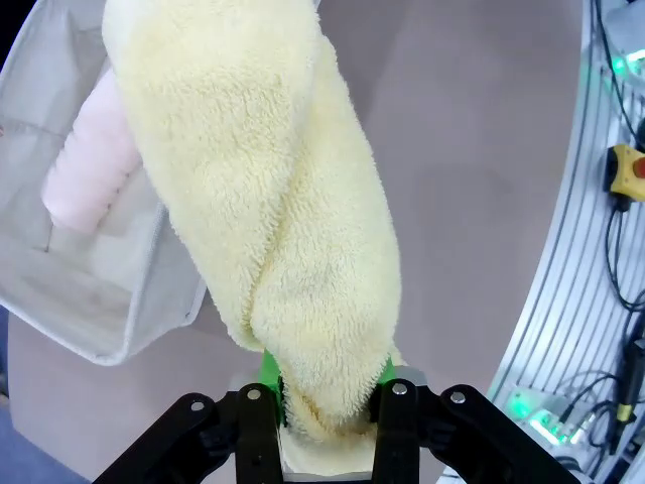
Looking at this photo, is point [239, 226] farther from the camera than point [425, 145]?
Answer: No
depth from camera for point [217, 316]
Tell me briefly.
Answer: Maybe 352 millimetres.
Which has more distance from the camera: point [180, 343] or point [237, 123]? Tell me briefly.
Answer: Point [180, 343], it's more distant.
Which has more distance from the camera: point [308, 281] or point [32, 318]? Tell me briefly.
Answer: That's point [32, 318].
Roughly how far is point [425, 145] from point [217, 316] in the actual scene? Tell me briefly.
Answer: My estimate is 266 millimetres.
